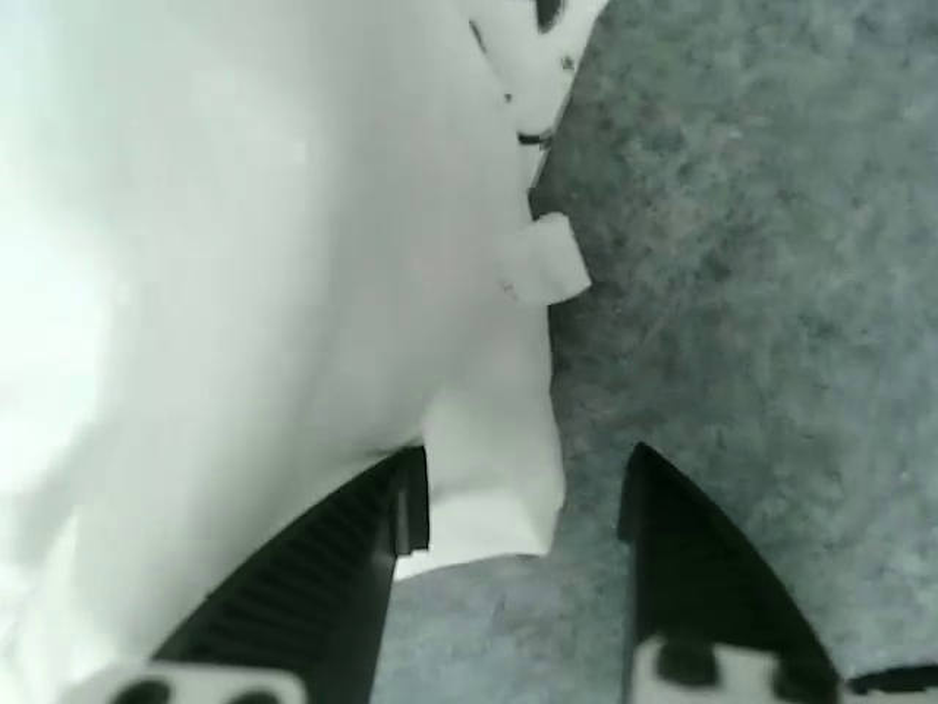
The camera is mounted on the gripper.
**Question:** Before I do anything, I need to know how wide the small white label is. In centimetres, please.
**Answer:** roughly 2 cm

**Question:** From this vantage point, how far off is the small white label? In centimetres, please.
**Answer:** roughly 13 cm

